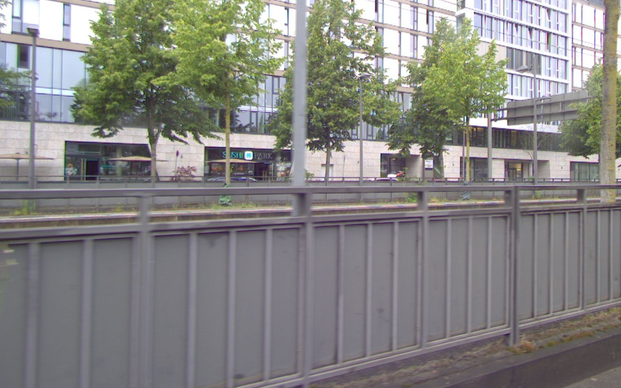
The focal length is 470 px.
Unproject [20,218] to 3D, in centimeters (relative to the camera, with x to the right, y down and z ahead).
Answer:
(-572, 45, 980)

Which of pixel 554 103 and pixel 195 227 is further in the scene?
pixel 554 103

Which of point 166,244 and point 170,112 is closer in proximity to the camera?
point 166,244

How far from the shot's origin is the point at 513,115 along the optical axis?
34.5 metres

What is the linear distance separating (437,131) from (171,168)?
20.8m

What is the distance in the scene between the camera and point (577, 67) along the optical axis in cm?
6251

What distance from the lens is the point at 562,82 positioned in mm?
57949

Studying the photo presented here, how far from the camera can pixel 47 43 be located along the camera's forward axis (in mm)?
33708

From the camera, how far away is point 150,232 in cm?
1040

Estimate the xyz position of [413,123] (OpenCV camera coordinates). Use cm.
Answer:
(815, -535, 3632)

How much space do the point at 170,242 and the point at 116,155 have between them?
2969 cm

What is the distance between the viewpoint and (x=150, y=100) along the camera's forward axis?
2445 centimetres

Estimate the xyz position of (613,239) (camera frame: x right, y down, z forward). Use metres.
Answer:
(2.27, 0.33, 3.40)

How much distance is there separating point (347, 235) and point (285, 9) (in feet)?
25.1

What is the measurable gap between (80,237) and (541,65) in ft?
194

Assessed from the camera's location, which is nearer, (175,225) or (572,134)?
(175,225)

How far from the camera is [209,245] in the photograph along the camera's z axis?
8530 mm

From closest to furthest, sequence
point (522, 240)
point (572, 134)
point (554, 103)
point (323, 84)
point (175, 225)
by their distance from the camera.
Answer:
point (522, 240) → point (175, 225) → point (323, 84) → point (554, 103) → point (572, 134)

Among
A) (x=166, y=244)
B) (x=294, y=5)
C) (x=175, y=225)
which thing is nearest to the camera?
(x=294, y=5)

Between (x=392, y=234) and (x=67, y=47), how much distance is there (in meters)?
32.9

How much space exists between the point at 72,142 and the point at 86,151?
1643 mm

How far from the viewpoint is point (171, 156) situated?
37.8m

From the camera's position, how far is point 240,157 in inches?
1513
